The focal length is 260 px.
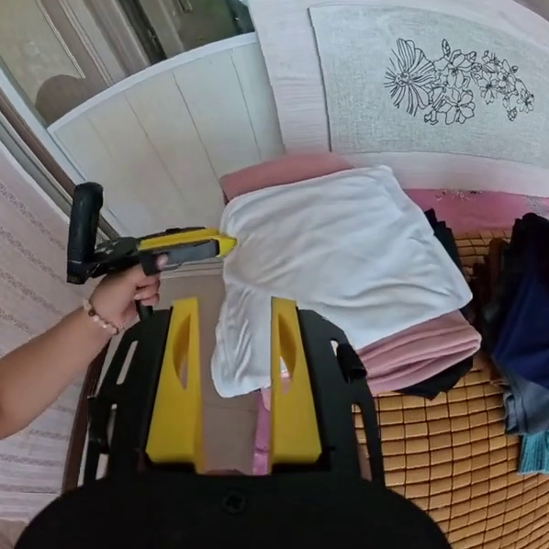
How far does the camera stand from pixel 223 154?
104.2cm

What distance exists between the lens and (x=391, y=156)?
760 mm

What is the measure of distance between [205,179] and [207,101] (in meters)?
0.39

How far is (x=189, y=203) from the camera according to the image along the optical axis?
1.28 metres

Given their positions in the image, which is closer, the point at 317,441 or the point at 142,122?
the point at 317,441

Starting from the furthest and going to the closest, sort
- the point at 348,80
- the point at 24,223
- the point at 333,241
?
the point at 24,223 > the point at 348,80 > the point at 333,241

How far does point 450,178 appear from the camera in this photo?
78.3cm

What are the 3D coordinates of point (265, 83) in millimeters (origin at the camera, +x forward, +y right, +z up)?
(767, -7, 665)

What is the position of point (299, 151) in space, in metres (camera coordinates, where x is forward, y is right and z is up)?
(0.775, 0.088, 0.390)

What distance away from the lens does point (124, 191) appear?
3.840 ft

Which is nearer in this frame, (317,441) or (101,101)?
(317,441)

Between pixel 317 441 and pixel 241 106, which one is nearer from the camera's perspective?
pixel 317 441

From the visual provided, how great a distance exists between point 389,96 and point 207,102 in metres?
0.62

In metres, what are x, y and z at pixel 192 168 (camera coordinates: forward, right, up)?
(1.095, -0.364, 0.495)

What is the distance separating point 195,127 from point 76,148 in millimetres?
600

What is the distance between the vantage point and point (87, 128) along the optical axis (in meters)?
0.83

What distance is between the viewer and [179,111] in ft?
2.78

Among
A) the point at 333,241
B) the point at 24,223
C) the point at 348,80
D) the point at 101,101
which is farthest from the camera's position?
the point at 24,223

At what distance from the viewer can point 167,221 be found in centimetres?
139.0

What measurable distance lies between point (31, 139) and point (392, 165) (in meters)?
1.57

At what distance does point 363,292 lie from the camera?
322mm

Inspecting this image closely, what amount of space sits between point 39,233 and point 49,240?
0.282 feet

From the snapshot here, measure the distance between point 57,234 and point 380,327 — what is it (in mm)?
1683
